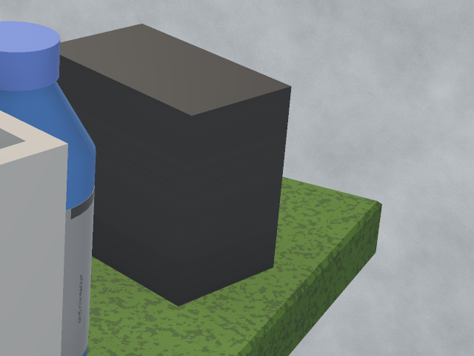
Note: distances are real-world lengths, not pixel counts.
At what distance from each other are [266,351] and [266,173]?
71mm

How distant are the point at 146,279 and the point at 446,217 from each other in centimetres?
44.4

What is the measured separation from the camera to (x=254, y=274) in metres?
0.617

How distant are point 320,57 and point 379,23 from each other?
50 mm

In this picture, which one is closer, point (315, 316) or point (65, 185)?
point (65, 185)

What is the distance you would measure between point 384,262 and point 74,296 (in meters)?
0.556

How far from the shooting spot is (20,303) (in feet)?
1.424

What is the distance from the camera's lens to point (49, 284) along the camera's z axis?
0.440 metres

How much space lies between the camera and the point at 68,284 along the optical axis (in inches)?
19.65

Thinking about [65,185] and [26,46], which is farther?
[26,46]

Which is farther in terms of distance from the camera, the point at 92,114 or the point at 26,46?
the point at 92,114

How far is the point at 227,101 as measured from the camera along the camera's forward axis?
1.872 ft

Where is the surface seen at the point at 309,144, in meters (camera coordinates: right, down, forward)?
(0.050, -0.023, 1.029)

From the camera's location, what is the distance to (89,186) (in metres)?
0.496

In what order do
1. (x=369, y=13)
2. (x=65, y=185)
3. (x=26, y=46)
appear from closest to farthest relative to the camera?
(x=65, y=185)
(x=26, y=46)
(x=369, y=13)

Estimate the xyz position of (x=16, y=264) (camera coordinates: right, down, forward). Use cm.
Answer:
(-6.3, 2.5, 42.7)

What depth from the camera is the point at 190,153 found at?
0.562 meters

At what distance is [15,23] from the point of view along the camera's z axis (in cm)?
49.3

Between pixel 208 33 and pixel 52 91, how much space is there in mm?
553

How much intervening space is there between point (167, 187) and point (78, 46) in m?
0.079

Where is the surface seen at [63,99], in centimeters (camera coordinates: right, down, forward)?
(-5.7, -2.6, 48.9)

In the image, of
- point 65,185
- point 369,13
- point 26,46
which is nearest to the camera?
point 65,185

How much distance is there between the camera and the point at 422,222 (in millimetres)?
1014
